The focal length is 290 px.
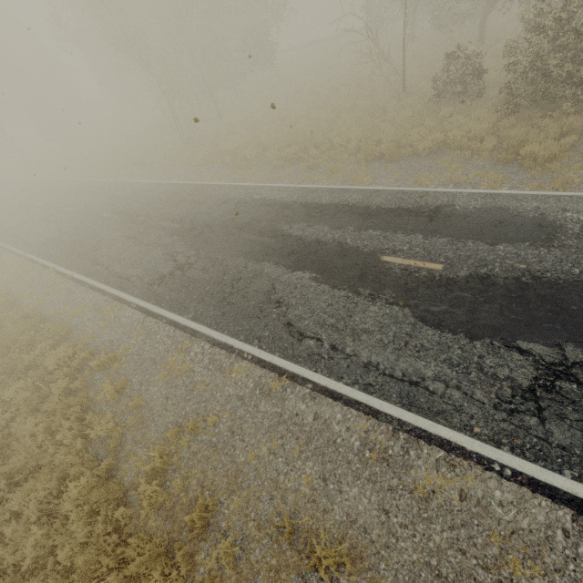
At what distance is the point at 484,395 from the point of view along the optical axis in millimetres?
4875

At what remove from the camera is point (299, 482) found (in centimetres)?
492

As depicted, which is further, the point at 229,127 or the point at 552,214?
the point at 229,127

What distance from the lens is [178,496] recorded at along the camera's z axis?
17.3 ft

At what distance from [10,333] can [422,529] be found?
1268cm

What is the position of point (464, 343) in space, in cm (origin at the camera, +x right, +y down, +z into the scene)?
(328, 99, 553)

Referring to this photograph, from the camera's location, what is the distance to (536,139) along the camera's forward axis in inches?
375

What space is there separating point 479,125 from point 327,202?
675 centimetres

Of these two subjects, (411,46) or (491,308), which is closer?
(491,308)

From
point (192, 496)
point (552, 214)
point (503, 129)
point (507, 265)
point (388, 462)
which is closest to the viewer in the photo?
point (388, 462)

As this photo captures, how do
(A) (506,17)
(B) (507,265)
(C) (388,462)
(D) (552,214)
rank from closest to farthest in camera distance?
(C) (388,462) < (B) (507,265) < (D) (552,214) < (A) (506,17)

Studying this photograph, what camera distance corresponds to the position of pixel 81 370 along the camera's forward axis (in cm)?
820

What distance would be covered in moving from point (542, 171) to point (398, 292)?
6.41 m

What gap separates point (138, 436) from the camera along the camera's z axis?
6309 mm

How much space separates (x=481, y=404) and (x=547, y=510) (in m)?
1.43

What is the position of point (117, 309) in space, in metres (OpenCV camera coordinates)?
(-5.77, 0.59, 9.69)

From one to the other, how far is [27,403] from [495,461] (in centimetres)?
1039

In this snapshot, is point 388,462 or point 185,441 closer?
point 388,462

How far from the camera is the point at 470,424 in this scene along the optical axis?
468 centimetres

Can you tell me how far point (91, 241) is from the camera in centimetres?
1354

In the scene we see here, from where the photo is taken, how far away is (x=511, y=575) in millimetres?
3627

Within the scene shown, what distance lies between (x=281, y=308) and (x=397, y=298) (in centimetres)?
280

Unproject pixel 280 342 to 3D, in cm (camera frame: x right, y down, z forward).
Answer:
(-26, 120, 678)
